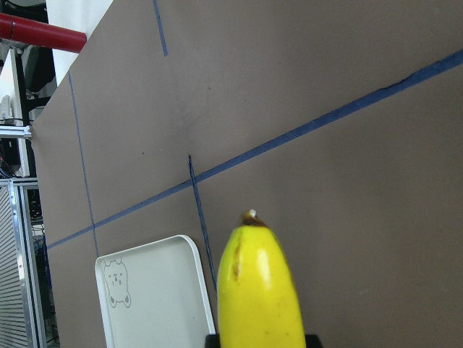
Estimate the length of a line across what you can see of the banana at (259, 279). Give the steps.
Physical size ~ 3.1 cm
Endpoints: (217, 283), (292, 277)
Size in pixels = sqrt((292 - 217)**2 + (283 - 277)**2) = 75 px
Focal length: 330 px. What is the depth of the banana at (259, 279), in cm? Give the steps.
Depth = focal length * physical size / size in pixels = 330 * 3.1 / 75 = 13.6 cm
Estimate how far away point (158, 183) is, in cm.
56.7
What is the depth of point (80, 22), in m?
1.023
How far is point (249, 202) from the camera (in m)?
0.416
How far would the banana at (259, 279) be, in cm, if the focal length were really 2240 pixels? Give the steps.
Depth = focal length * physical size / size in pixels = 2240 * 3.1 / 75 = 92.6 cm
